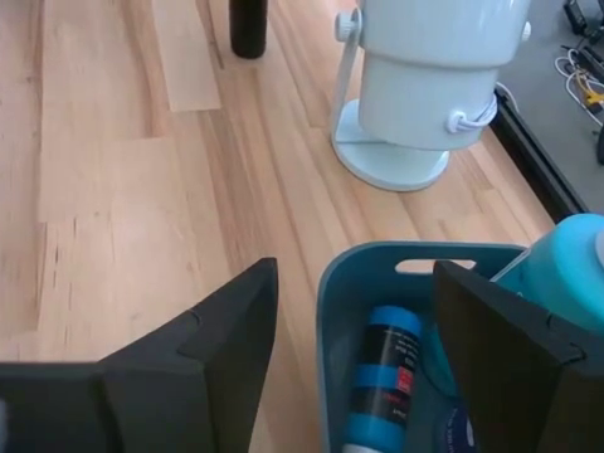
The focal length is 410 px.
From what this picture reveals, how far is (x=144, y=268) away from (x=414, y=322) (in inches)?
6.79

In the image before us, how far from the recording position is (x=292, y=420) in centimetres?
23.0

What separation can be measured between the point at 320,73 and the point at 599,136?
193.4cm

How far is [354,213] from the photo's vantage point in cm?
31.4

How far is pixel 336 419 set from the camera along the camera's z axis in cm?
22.9

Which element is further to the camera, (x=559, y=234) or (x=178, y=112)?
(x=178, y=112)

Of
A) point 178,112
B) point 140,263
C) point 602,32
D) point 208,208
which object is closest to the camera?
point 140,263

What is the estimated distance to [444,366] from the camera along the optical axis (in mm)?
229

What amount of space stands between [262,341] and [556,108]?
2253mm

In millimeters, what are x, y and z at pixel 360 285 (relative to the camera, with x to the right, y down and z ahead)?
(34, 33, 230)

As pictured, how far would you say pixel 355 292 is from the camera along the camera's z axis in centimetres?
23.5

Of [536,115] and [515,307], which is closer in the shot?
[515,307]

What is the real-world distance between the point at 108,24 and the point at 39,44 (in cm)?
6.2

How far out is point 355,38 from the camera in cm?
25.4

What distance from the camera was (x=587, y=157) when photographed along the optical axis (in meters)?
1.715

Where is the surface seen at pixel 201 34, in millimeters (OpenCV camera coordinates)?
(-97, -186, 399)

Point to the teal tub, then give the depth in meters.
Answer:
(359, 269), 0.216 meters

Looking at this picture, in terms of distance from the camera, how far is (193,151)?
1.055 feet
